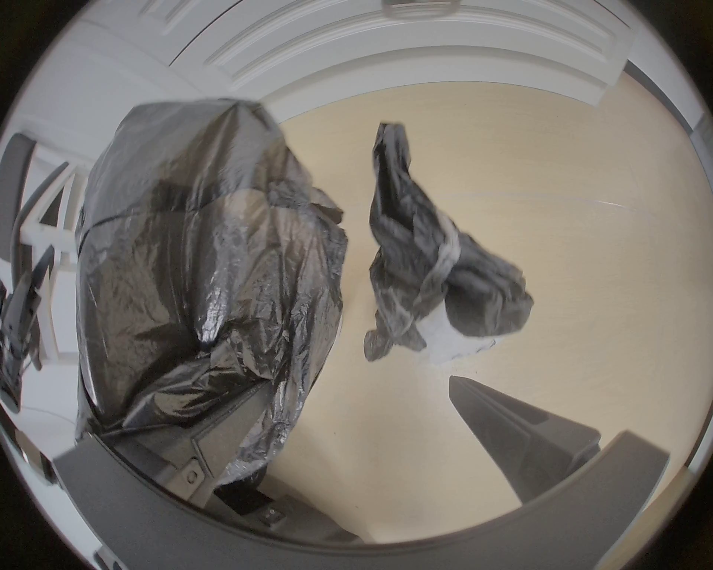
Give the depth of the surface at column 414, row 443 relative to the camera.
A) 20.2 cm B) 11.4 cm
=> A
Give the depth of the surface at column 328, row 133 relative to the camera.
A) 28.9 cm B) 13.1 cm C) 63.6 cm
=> A
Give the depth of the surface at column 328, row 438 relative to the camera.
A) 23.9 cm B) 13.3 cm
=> A
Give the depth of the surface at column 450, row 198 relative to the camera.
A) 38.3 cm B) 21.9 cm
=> B
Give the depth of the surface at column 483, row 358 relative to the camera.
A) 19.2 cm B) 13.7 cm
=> A
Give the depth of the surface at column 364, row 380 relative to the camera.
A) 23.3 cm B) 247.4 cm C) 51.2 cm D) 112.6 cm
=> A
